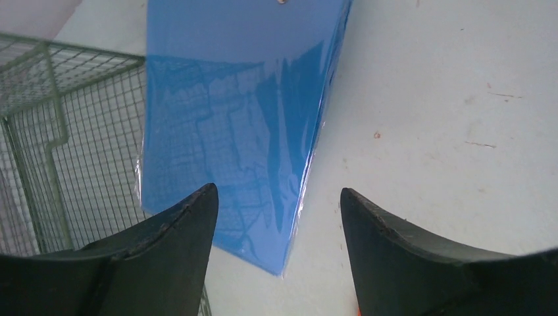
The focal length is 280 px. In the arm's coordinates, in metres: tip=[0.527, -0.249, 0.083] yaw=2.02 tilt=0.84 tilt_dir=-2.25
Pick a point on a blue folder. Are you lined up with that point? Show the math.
Blue folder: pixel (243, 54)
Going straight down, the gripper lands at: (315, 172)
Offset right in the image ≈ -0.050 m
Offset up in the image ≈ 0.084 m
Image right, in the arm's axes = (cos(yaw), sin(yaw)) = (cos(2.02), sin(2.02)) = (-0.434, 0.901)
Image up, in the arm's axes = (-sin(yaw), cos(yaw)) = (-0.901, -0.434)
Move = offset right × image right + offset up × image up = -0.050 × (-0.434, 0.901) + 0.084 × (-0.901, -0.434) = (-0.054, -0.082) m
Goal = tip + move = (0.527, -0.249) + (-0.054, -0.082) = (0.473, -0.331) m
Length of the move = √((-0.054)² + (-0.082)²) = 0.098 m
Lined up (within 0.02 m)? 0.098 ≥ 0.02, so no
